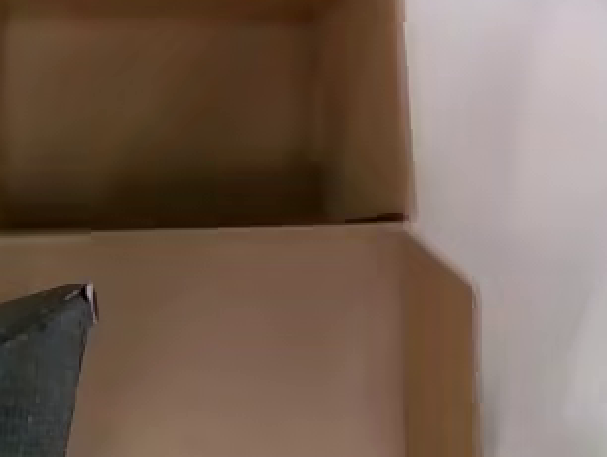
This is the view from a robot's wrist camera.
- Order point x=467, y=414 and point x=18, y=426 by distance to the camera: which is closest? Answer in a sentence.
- Point x=18, y=426 sits closer.
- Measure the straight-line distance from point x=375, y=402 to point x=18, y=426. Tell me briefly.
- 20.0 centimetres
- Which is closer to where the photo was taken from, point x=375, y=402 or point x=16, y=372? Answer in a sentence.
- The nearer one is point x=16, y=372.
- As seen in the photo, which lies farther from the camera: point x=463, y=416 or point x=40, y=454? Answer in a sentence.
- My answer is point x=463, y=416.
